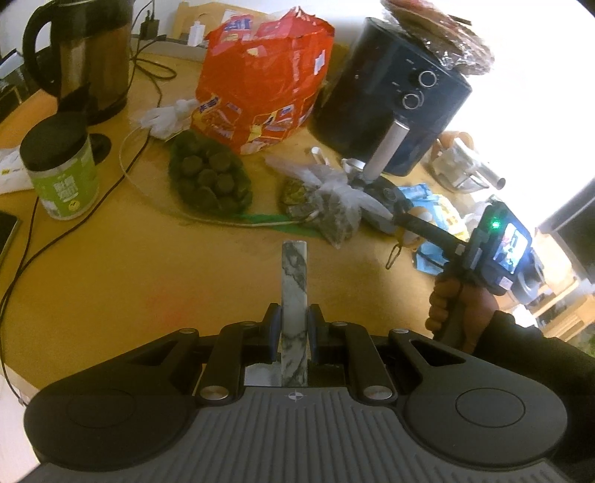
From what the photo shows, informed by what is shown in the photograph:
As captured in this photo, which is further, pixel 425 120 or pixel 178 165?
pixel 425 120

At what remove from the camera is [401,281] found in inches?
16.39

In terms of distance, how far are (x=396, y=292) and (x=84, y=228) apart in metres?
0.454

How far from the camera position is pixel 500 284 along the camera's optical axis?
234 mm

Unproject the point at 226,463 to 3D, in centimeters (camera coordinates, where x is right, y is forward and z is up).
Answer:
(-1.2, 3.8, -4.0)

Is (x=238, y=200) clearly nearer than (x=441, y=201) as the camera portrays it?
Yes

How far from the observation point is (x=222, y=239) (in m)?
0.346

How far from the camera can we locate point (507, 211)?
0.217 meters

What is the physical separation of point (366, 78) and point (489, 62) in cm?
22.2

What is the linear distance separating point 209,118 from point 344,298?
0.333 m

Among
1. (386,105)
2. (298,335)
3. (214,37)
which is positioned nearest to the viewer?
(298,335)

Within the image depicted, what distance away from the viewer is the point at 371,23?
1.136 ft

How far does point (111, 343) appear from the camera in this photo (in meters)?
0.235

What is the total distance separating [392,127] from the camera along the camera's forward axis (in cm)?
40.0

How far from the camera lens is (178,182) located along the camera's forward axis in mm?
342

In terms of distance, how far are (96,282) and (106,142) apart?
0.243m

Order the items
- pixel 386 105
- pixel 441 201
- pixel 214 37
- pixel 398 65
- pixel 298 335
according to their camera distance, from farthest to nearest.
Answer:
pixel 441 201, pixel 386 105, pixel 398 65, pixel 214 37, pixel 298 335

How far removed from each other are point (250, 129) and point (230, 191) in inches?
4.29

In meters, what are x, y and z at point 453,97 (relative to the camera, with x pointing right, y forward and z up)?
(0.273, 0.368, 0.258)

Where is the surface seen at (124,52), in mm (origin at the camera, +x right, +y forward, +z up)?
(-291, 315, 332)

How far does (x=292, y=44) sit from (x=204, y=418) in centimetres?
37.0

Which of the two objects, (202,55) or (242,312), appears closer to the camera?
(242,312)

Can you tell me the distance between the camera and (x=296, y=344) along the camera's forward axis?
0.124m
